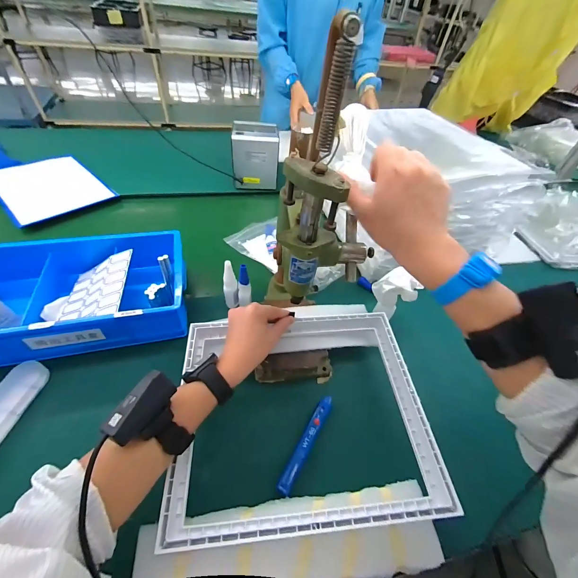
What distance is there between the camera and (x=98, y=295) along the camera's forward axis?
1.568 feet

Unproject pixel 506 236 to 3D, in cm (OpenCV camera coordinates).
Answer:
(45.2, -10.8, 58.5)

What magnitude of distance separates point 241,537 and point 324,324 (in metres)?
0.301

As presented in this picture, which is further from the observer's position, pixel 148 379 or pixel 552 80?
pixel 552 80

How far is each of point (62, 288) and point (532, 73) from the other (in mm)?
1506

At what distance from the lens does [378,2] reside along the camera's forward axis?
96.4cm

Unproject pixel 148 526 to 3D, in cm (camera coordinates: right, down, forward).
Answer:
(-15.7, 26.6, 31.5)

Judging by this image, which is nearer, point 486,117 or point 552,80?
point 552,80

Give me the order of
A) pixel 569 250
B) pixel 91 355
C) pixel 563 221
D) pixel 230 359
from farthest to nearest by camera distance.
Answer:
pixel 563 221, pixel 569 250, pixel 91 355, pixel 230 359

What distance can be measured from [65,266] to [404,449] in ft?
2.152

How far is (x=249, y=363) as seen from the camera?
38.3cm

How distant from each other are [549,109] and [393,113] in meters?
1.245

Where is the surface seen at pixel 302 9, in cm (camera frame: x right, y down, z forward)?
(4.2, -89.4, 90.1)

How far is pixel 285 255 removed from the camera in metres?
0.360

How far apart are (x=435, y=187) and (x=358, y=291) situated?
34.7 centimetres

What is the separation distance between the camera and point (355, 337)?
50.1 centimetres

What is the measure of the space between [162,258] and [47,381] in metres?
0.257

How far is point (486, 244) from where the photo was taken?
0.604 metres

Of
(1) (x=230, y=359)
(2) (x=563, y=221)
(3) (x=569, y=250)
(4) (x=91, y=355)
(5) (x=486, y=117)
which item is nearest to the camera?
(1) (x=230, y=359)

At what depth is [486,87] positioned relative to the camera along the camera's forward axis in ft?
3.351

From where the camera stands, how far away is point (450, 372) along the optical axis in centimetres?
48.2

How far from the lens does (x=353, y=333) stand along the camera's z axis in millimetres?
506

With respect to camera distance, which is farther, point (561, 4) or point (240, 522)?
point (561, 4)
